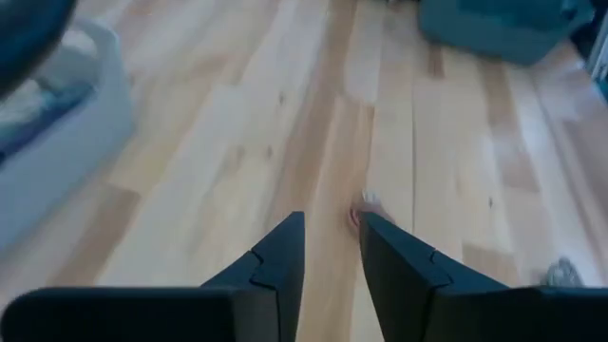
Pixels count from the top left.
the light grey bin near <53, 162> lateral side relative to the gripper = left
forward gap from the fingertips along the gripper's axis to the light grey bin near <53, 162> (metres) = 0.103
